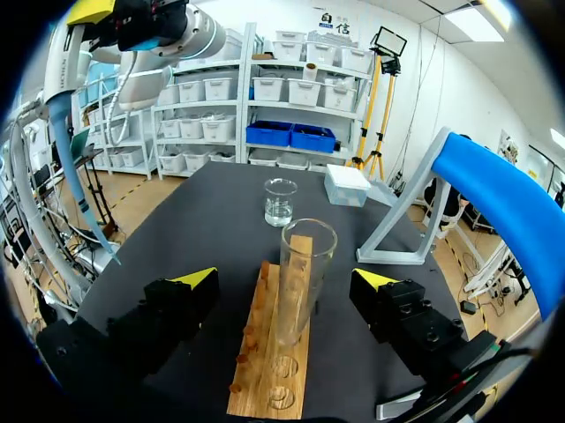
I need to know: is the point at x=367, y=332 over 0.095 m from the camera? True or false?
true
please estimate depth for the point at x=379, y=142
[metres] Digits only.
1.667
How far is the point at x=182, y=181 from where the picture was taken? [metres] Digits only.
2.060
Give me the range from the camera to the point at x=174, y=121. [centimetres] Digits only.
168.8
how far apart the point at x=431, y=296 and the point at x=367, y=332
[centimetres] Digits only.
16.3
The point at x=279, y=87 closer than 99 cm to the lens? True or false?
false
